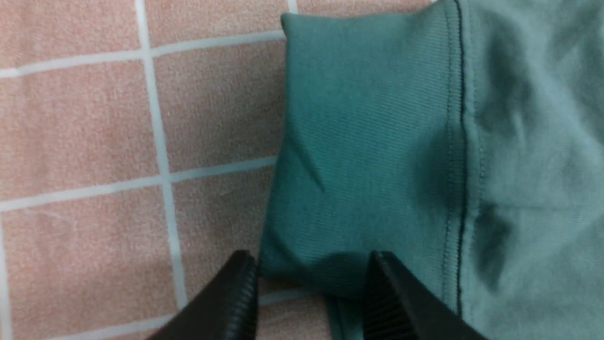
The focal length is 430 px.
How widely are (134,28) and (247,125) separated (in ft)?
0.159

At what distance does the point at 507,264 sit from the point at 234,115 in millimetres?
93

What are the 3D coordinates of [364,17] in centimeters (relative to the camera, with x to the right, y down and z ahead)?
(1.9, -5.1, 13.8)

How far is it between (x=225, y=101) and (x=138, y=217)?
4.4 cm

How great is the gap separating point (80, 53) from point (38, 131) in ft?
0.091

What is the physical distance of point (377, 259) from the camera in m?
0.107

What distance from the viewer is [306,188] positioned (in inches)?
4.58

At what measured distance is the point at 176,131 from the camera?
0.437 ft

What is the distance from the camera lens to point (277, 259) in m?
0.117

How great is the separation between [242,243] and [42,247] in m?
0.057

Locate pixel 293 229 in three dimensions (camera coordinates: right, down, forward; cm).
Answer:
(-0.3, 1.5, 11.6)

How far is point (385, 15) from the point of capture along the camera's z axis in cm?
14.0

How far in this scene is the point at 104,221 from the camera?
0.126m

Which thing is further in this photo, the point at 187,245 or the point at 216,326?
the point at 187,245

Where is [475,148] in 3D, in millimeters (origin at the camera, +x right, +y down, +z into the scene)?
(49, -8, 122)

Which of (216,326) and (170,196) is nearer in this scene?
(216,326)

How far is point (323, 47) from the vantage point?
12.4cm

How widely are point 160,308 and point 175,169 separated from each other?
0.041m

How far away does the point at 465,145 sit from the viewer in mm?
123

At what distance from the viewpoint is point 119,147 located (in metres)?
0.131

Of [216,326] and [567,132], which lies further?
[567,132]
